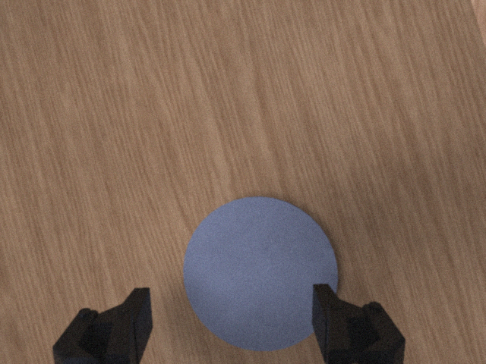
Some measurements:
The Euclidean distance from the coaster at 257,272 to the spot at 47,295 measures 154 millimetres.
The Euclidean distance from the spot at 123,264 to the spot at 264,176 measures 116 millimetres.
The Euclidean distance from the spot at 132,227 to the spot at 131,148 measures 55 millimetres.
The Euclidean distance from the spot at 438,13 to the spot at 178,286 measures 241 millimetres.
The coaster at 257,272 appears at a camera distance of 258 millimetres.
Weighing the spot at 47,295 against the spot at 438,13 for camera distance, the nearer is the spot at 438,13.
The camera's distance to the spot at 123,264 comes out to 276 millimetres.
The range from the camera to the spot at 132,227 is 275 millimetres.
